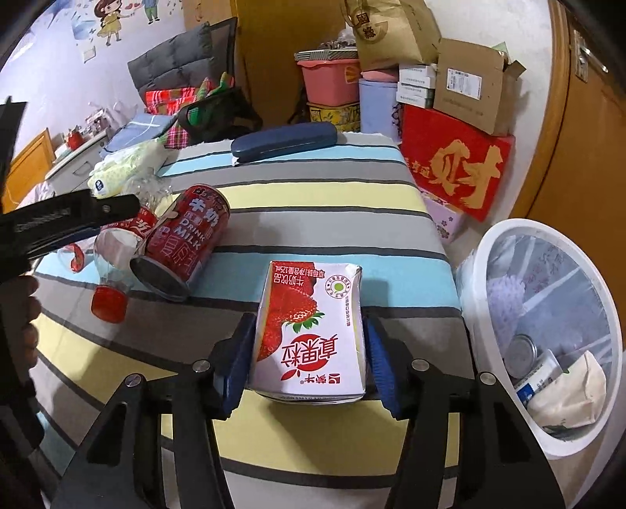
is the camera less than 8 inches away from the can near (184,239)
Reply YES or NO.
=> YES
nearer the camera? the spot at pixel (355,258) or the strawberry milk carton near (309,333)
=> strawberry milk carton near (309,333)
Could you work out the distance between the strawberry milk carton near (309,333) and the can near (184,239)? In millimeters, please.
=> 101
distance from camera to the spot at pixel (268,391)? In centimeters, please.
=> 8.3
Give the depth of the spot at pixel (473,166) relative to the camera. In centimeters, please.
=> 58.3
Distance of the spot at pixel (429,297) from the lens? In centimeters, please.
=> 14.3
